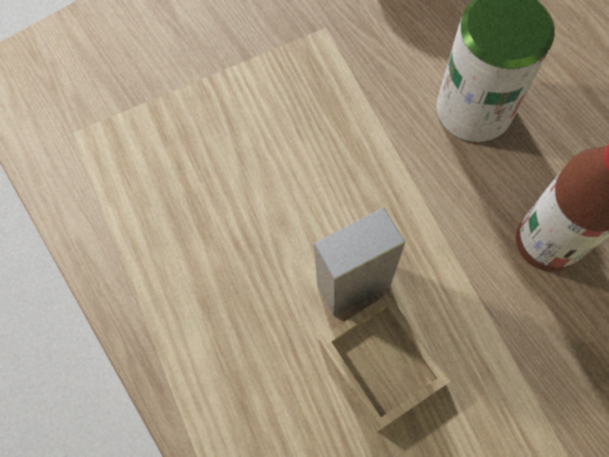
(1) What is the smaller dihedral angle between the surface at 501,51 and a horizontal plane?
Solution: 0°
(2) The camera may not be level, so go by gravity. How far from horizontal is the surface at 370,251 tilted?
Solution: 1°
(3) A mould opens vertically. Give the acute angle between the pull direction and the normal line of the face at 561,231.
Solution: 90°
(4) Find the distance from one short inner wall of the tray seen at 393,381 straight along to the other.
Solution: 66 millimeters
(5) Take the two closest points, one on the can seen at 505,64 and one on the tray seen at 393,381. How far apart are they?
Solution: 154 millimeters
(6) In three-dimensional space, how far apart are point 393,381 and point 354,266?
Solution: 128 millimeters
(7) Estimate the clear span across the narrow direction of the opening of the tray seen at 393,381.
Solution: 51 millimeters
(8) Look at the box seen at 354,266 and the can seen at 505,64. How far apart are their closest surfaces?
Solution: 129 millimeters
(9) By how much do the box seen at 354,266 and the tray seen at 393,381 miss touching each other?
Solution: 7 millimeters
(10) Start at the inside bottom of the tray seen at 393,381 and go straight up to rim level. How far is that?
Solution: 11 millimeters
